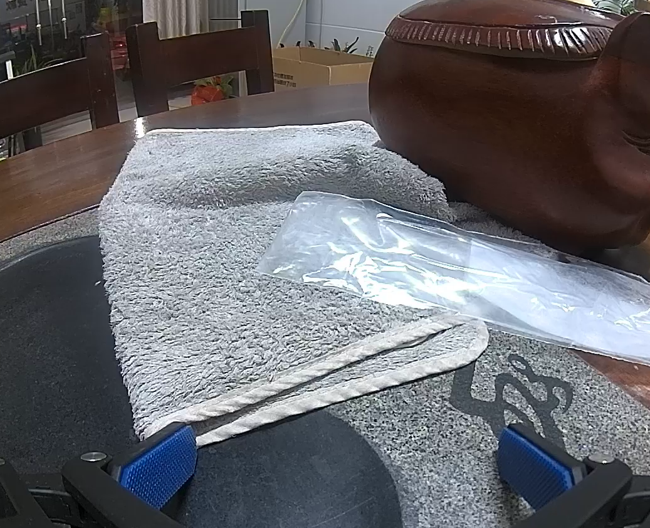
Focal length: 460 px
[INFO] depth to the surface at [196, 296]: 0.20 metres.
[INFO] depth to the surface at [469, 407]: 0.16 metres.
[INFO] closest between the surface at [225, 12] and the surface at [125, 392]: The surface at [125, 392].
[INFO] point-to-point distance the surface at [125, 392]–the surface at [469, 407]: 0.13 metres.
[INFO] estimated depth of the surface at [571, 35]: 0.19 metres.
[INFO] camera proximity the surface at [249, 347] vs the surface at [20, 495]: The surface at [20, 495].
